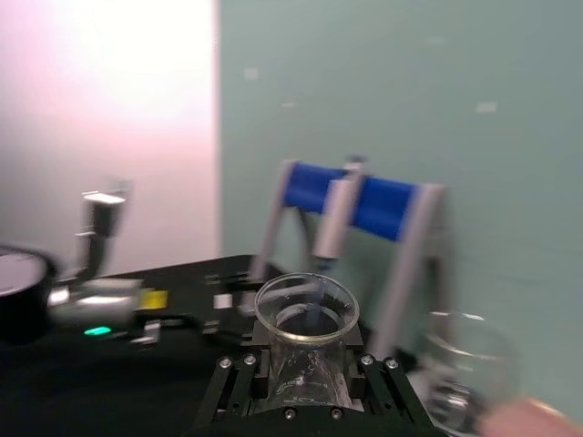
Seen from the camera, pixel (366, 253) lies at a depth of 61 cm.
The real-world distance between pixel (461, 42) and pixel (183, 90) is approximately 77 cm.
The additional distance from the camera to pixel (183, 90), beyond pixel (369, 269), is 39 cm.
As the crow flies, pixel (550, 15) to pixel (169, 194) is 94 cm.
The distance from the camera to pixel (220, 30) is 99 cm.
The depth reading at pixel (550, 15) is 35 cm.
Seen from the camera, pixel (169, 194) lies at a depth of 105 cm.
